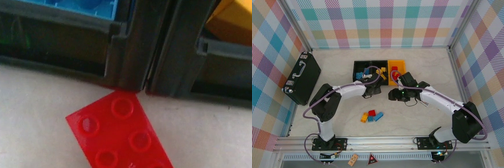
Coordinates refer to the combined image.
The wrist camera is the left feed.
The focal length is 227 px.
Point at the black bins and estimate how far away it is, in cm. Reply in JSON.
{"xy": [41, 36], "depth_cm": 7.6}
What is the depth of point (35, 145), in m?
0.114
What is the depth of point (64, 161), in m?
0.115
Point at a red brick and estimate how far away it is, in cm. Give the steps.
Location: (122, 157)
Opposite edges: (90, 164), (154, 131)
Span in pixels = √((154 - 90)² + (164 - 131)²) = 72 px
Real span ≈ 3.1 cm
Depth = focal length × real span / span in pixels = 227 × 3.1 / 72 = 9.8 cm
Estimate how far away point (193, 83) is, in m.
0.083
